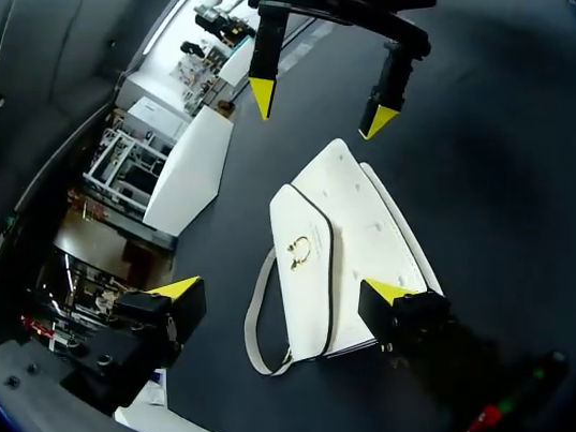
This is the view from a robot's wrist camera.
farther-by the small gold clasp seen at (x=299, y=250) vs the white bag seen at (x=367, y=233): 4.6 cm
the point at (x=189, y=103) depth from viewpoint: 465.0 cm
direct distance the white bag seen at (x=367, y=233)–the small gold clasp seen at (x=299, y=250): 7.1 cm
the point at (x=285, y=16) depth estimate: 11.6 cm
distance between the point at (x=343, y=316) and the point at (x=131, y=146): 442.2 cm
